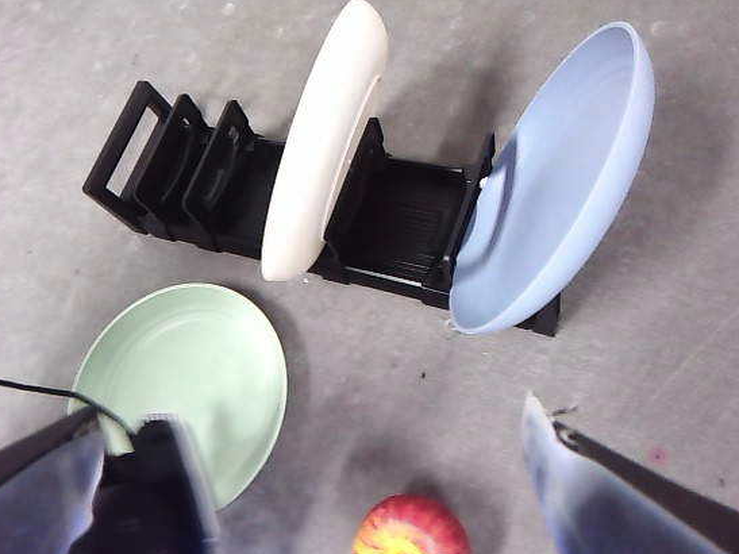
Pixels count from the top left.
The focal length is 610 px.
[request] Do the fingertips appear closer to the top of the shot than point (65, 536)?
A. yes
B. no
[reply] A
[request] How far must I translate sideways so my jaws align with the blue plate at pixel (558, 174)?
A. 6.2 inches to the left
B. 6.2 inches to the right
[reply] B
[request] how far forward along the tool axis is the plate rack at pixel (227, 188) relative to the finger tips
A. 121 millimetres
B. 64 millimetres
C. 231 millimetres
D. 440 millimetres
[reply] D
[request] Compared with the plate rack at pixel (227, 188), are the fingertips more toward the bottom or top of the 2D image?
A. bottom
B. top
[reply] A
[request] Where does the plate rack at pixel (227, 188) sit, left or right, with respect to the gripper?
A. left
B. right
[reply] A
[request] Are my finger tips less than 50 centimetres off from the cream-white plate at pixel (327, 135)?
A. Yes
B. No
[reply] A
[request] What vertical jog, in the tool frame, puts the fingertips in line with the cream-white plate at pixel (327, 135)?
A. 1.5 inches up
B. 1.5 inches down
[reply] A
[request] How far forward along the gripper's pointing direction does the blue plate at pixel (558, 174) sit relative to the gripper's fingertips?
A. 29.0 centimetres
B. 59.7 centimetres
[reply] A
